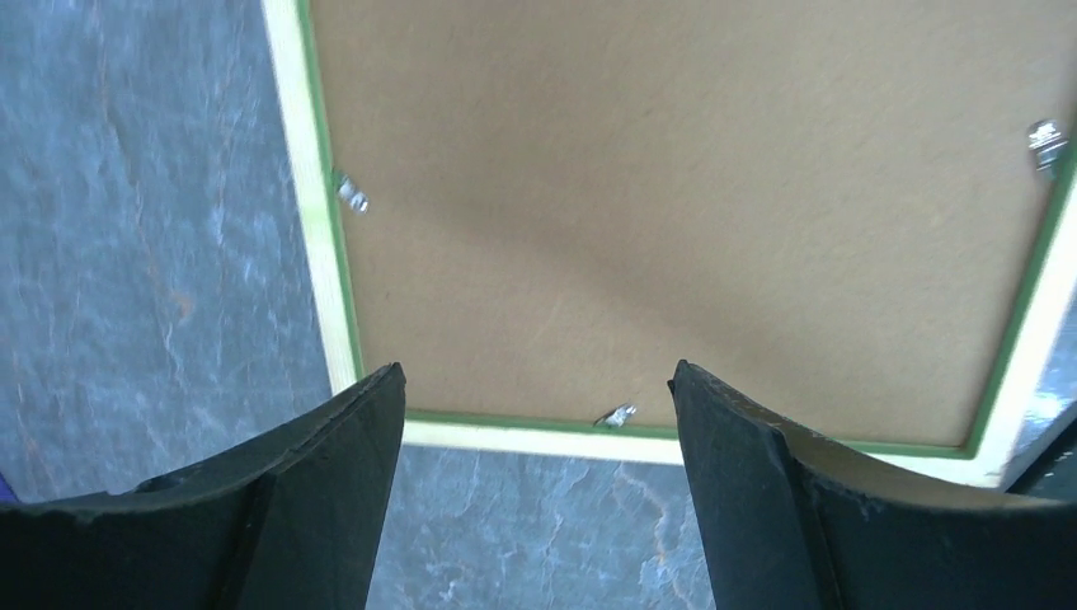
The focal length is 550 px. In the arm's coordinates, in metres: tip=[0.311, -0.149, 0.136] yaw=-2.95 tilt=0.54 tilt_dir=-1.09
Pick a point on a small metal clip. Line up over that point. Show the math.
Small metal clip: pixel (349, 193)
Going straight down, the gripper lands at: (587, 253)
Offset right in the picture ≈ -0.117 m
Offset up in the picture ≈ 0.027 m
Picture right, in the arm's axes = (cos(yaw), sin(yaw)) = (cos(-2.95), sin(-2.95)) = (-0.982, -0.190)
Picture up, in the arm's axes = (-sin(yaw), cos(yaw)) = (0.190, -0.982)
Move = offset right * picture right + offset up * picture up = -0.117 * (-0.982, -0.190) + 0.027 * (0.190, -0.982) = (0.120, -0.004) m
Target = tip + move = (0.311, -0.149) + (0.120, -0.004) = (0.431, -0.153) m
Distance to move = sqrt(0.120^2 + (-0.004)^2) = 0.120 m
Lined up before moving (within 0.02 m)? 0.120 >= 0.02, so no
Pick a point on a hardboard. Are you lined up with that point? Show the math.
Hardboard: pixel (711, 183)
Going straight down, the gripper lands at: (587, 253)
Offset right in the picture ≈ 0.056 m
Offset up in the picture ≈ 0.034 m
Picture right, in the arm's axes = (cos(yaw), sin(yaw)) = (cos(-2.95), sin(-2.95)) = (-0.982, -0.190)
Picture up, in the arm's axes = (-sin(yaw), cos(yaw)) = (0.190, -0.982)
Move = offset right * picture right + offset up * picture up = 0.056 * (-0.982, -0.190) + 0.034 * (0.190, -0.982) = (-0.049, -0.044) m
Target = tip + move = (0.311, -0.149) + (-0.049, -0.044) = (0.262, -0.193) m
Distance to move = sqrt((-0.049)^2 + (-0.044)^2) = 0.066 m
Lined up (within 0.02 m)? 0.066 >= 0.02, so no
